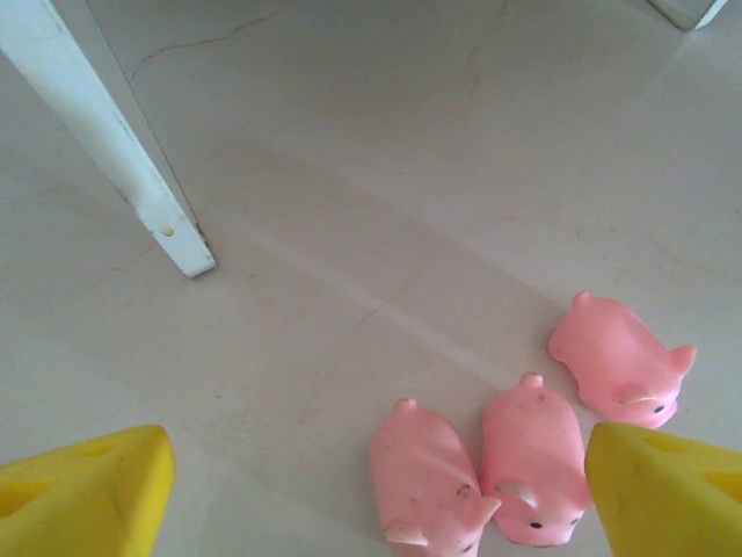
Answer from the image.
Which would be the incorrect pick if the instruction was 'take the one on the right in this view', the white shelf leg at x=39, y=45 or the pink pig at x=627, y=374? the white shelf leg
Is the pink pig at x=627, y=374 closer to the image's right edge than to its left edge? yes
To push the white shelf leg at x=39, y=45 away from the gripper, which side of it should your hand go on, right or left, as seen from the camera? right
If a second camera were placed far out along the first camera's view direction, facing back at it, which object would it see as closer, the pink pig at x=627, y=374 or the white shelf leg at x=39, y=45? the pink pig
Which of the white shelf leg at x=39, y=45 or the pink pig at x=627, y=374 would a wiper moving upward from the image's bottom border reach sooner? the pink pig
